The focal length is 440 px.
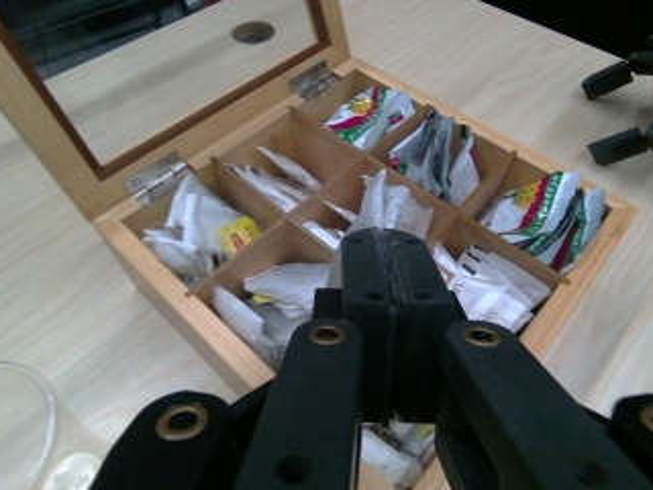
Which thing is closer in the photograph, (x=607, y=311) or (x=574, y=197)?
(x=574, y=197)

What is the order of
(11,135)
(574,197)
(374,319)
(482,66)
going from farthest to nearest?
(482,66) → (11,135) → (574,197) → (374,319)

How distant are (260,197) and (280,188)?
0.151 ft

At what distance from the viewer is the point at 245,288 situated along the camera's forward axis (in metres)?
0.247

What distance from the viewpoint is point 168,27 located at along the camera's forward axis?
284 mm

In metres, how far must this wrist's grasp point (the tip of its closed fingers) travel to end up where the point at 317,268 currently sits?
0.134

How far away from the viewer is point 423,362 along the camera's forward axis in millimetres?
82

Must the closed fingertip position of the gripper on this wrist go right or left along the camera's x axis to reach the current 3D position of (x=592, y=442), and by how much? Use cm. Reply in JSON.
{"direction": "right", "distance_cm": 1.7}

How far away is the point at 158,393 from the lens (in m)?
0.274

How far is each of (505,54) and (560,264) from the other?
32.4 cm

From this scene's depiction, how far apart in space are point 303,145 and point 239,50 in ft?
0.252

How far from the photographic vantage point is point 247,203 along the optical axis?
0.280 meters

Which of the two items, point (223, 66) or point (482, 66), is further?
point (482, 66)

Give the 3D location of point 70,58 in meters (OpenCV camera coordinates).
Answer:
(-0.136, -0.100, 0.240)

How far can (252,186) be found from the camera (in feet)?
0.891

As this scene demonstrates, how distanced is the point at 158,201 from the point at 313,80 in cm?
14.7

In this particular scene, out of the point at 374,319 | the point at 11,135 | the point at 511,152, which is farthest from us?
the point at 11,135

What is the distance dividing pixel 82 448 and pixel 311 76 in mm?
270

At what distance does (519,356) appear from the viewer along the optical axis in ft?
0.222

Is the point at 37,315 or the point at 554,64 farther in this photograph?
the point at 554,64

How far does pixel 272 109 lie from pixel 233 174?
6.5 cm

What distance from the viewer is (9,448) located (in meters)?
0.225

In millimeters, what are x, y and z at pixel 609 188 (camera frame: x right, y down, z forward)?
(239, -47, 363)

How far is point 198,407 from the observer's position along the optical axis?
0.061 metres

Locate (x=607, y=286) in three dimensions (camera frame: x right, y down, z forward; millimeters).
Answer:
(202, 30, 310)

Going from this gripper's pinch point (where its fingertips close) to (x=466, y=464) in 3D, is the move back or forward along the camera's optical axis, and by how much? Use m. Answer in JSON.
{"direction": "back", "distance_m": 0.042}

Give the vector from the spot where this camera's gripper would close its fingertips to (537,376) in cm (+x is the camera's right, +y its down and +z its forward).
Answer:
(1.7, 1.2, -5.0)
